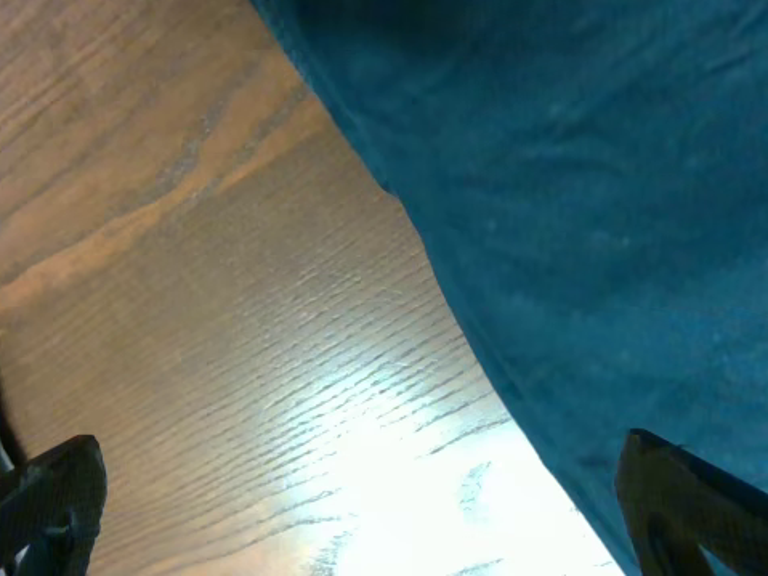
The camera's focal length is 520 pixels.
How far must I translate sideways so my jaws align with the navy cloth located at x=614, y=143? Approximately 10.9 cm to the right.
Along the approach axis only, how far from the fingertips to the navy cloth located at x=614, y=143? Estimated 15.4 cm.
